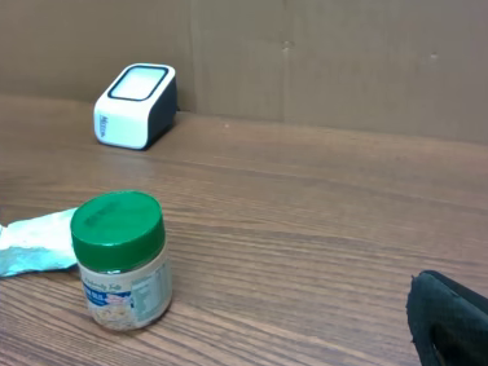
Q1. Can I get the width of the green-lidded jar located at [117, 225] (centimetres)? Use a full sentence.
A1. The true width of the green-lidded jar located at [117, 225] is 5.9 cm.

Q2. How far does the camera sit from the green-lidded jar located at [117, 225] (centimetres)? Use a full sentence.
A2. In camera coordinates, the green-lidded jar located at [117, 225] has a depth of 29.2 cm.

Q3. What is the longest measurement of the green-lidded jar located at [117, 225] (centimetres)? Use a full sentence.
A3. The object referred to as the green-lidded jar located at [117, 225] is roughly 9.9 cm long.

